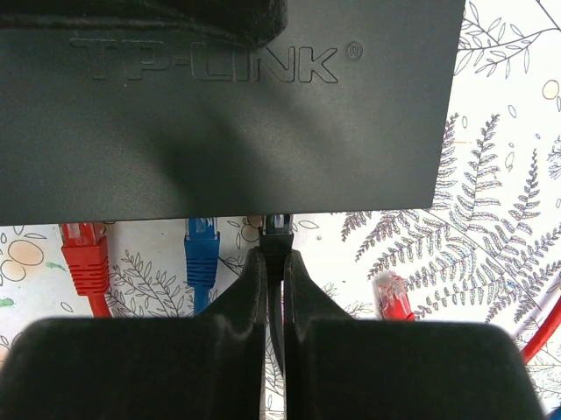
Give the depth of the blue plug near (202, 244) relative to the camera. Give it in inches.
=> I'd estimate 6 in.
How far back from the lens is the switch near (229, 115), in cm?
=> It's about 11 cm away.
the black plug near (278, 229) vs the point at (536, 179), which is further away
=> The point at (536, 179) is the more distant one.
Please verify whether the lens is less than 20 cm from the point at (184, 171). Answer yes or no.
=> Yes
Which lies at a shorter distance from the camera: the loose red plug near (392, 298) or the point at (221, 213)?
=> I'd say the point at (221, 213).
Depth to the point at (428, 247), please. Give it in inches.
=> That's 7 in.
